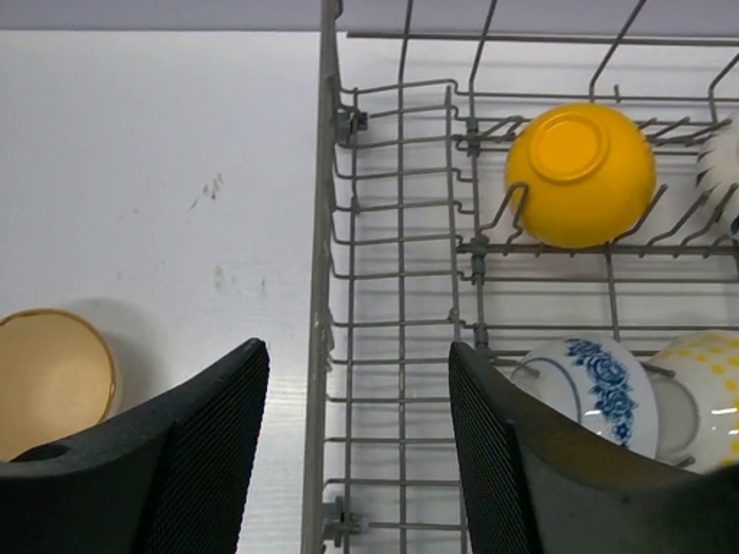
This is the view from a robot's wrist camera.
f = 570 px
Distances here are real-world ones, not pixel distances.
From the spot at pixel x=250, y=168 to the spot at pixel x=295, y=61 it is 12.0 cm.
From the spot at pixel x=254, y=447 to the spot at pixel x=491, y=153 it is 41.0 cm.
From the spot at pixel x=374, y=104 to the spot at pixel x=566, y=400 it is 31.1 cm.
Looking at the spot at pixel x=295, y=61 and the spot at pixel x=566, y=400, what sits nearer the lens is the spot at pixel x=566, y=400.
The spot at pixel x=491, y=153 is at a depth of 49.3 cm.
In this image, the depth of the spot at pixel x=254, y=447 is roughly 13.5 cm.
